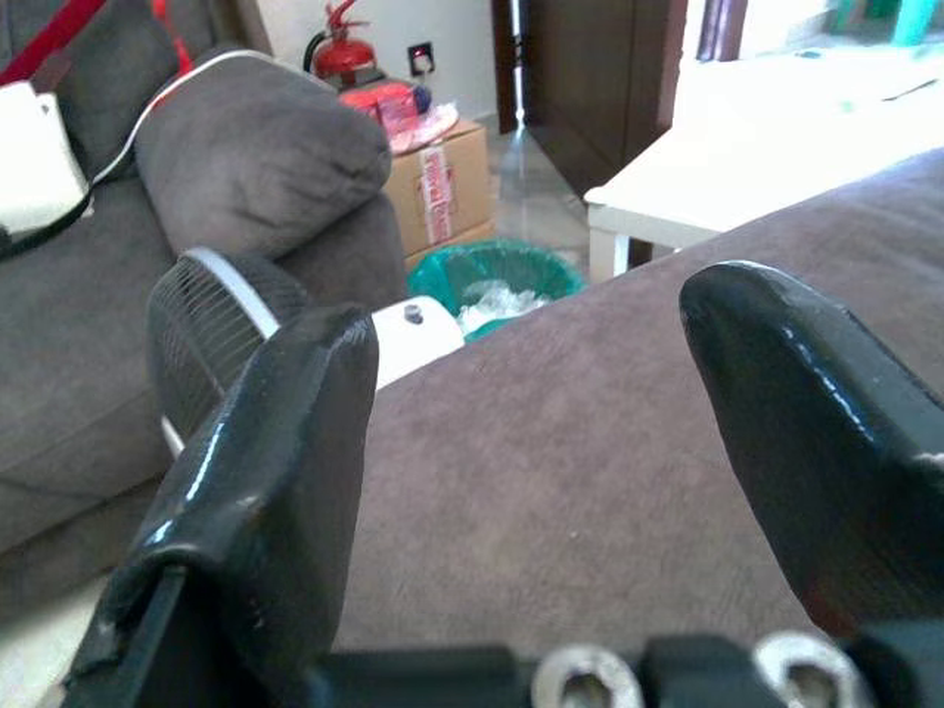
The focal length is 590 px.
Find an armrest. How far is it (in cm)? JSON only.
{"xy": [254, 158], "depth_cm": 63.3}
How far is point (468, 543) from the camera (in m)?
0.245
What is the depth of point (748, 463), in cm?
8.6
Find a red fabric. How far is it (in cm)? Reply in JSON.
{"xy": [67, 22], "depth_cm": 81.6}
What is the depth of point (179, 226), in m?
0.655
